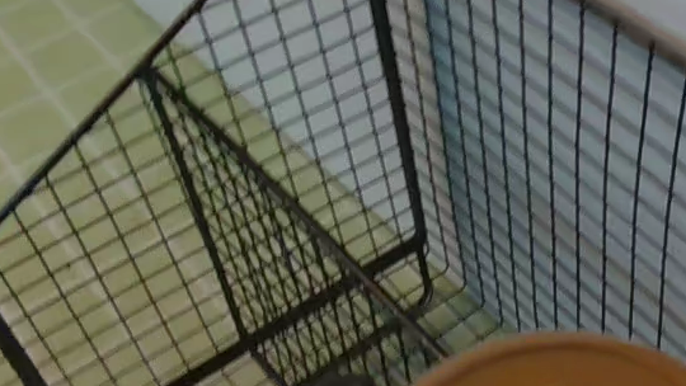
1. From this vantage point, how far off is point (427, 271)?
Roughly 56.2 cm from the viewpoint.
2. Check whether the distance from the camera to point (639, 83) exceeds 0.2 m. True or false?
True
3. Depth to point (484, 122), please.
Approximately 42.7 cm.
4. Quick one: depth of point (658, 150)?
About 33.7 cm.
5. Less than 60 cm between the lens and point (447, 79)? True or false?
True
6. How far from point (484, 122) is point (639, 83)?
Approximately 10.6 cm.
